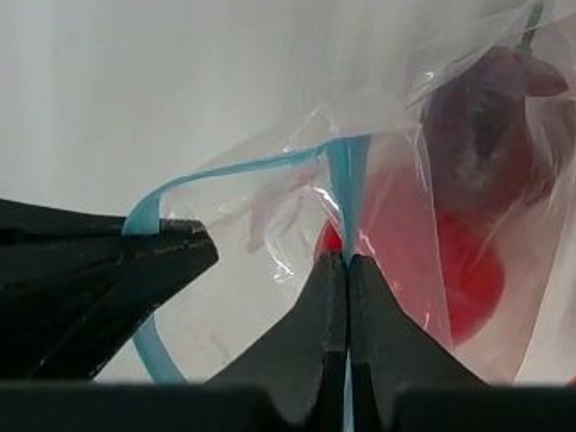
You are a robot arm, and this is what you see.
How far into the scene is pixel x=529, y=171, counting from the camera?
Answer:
11.2 inches
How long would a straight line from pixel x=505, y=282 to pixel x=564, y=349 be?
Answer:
1.7 inches
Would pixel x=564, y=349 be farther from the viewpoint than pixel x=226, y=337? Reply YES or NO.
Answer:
NO
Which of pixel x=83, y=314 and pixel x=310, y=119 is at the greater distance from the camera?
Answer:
pixel x=310, y=119
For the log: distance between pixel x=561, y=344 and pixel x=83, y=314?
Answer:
8.3 inches
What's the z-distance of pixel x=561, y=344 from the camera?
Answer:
11.8 inches
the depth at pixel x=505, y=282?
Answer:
11.9 inches
